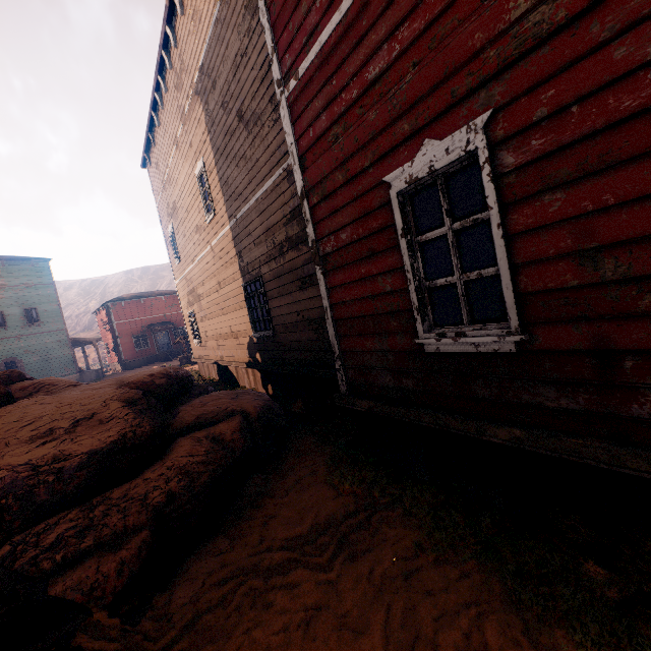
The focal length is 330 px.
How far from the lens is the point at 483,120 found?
2297mm

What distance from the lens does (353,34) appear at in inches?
122

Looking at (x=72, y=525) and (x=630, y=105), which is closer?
(x=630, y=105)

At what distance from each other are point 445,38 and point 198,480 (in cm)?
477

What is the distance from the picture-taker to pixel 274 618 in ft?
8.21

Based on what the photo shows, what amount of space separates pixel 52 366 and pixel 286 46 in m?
32.8

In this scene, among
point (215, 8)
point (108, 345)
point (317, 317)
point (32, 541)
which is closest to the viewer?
point (32, 541)

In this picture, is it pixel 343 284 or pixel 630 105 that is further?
pixel 343 284

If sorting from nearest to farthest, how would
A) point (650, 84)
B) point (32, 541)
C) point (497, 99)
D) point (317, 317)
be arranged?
1. point (650, 84)
2. point (497, 99)
3. point (32, 541)
4. point (317, 317)

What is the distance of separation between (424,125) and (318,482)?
421cm

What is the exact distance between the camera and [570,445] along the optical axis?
222 centimetres

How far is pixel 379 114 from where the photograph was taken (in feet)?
9.95

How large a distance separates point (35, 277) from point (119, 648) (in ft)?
112

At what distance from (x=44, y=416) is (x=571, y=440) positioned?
5.90 meters

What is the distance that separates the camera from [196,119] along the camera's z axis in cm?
946

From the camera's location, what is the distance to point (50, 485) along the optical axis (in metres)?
3.24

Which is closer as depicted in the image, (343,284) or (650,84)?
(650,84)

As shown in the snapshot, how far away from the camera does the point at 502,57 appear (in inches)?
84.4

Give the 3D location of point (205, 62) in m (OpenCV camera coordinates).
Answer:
(-2.99, -6.57, 8.13)

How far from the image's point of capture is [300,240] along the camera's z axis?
629 cm

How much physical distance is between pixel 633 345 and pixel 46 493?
16.3 ft

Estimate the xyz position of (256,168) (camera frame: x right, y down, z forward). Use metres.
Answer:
(-1.50, -3.44, 7.12)

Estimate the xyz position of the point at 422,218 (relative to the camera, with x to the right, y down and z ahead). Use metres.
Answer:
(1.65, -1.82, 5.54)
